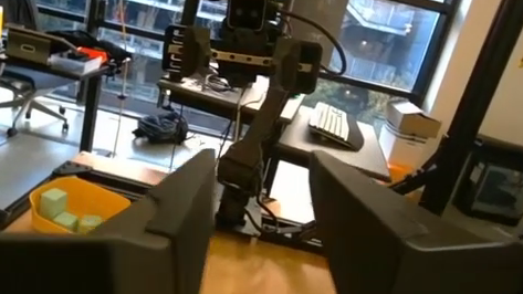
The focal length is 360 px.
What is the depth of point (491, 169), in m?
2.863
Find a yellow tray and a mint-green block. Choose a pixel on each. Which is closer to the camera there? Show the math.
Yellow tray: at (93, 200), depth: about 64.8 cm
Mint-green block: at (54, 198), depth: about 58.3 cm
Comparison: 58.3 < 64.8
Closer to the camera: mint-green block
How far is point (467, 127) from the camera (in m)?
0.611
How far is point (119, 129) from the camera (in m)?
3.072
